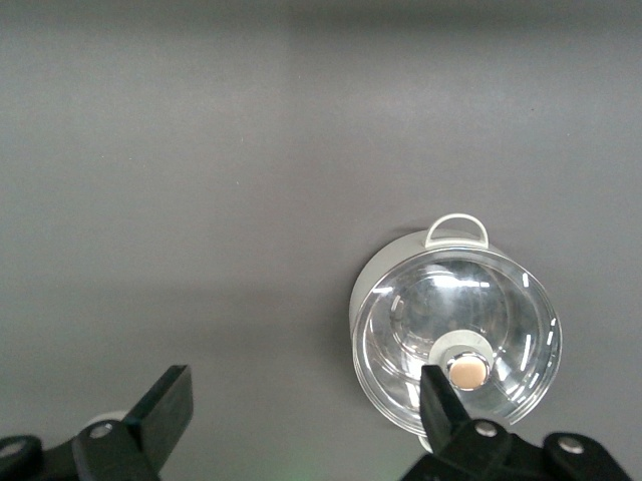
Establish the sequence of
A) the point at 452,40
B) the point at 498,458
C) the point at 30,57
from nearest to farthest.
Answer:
1. the point at 498,458
2. the point at 452,40
3. the point at 30,57

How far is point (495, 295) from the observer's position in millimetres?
509

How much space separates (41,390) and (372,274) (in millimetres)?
602

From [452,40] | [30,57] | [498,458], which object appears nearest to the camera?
[498,458]

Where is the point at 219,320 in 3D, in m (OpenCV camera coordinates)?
(-0.164, 0.123, 0.608)

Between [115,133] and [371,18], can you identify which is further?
[115,133]

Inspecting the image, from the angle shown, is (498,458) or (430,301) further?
(430,301)

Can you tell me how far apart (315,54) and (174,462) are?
693 mm

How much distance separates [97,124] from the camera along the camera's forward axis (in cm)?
56.7

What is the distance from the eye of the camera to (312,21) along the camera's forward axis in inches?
20.52

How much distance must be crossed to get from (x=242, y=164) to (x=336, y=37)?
21.7 centimetres

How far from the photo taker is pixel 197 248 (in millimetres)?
589

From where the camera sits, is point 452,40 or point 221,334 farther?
point 221,334

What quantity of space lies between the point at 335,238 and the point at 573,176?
34.1 centimetres

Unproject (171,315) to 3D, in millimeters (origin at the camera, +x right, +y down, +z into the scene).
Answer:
(-241, 116, 612)

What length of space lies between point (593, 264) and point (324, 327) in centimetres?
40.1

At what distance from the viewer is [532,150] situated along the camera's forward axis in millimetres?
531

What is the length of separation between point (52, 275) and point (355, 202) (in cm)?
49.4

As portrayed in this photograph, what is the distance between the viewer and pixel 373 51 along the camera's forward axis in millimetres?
522

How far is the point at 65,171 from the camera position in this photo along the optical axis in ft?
1.912

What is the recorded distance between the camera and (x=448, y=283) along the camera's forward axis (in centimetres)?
52.2

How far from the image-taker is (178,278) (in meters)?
0.600

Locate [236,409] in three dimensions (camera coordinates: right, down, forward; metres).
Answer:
(-0.143, 0.275, 0.633)
